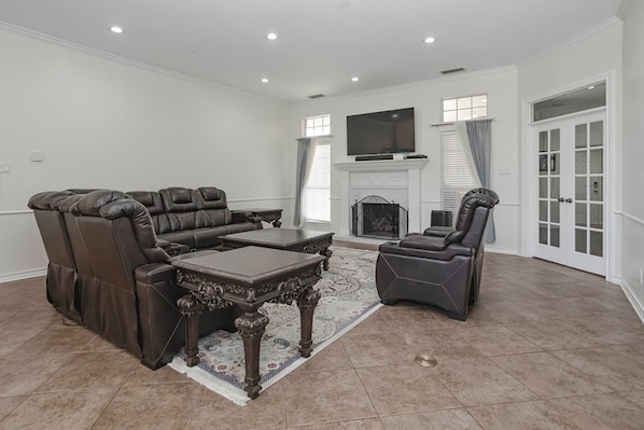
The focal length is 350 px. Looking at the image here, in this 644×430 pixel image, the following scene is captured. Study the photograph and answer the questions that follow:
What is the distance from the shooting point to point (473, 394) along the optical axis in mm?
1956

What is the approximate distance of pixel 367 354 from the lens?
2423 millimetres

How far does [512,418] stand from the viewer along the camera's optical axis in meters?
1.76

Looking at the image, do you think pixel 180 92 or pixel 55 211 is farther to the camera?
pixel 180 92

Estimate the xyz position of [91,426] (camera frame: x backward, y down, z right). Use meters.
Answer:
(-1.68, 1.02, -1.12)

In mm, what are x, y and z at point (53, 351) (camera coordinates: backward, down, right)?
(-2428, 964, -1895)

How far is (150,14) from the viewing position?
376 cm

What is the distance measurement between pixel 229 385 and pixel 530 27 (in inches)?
197

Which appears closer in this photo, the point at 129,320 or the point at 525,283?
the point at 129,320

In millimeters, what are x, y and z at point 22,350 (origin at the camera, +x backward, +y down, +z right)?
(-2440, 963, -2129)

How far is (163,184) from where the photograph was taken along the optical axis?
5695mm

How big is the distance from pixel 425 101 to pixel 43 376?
250 inches

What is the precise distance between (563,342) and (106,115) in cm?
592

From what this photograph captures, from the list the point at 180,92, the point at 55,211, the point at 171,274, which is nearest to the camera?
the point at 171,274

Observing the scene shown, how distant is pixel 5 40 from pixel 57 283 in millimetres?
3162

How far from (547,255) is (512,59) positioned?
9.83 ft

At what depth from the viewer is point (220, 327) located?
265 cm

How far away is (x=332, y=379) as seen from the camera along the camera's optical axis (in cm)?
210

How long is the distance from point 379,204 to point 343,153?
1382 millimetres

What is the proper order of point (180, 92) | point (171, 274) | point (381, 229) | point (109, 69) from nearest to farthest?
point (171, 274)
point (109, 69)
point (180, 92)
point (381, 229)

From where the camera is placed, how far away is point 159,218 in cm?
490

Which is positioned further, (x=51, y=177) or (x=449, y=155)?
(x=449, y=155)

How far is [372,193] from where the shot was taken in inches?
277
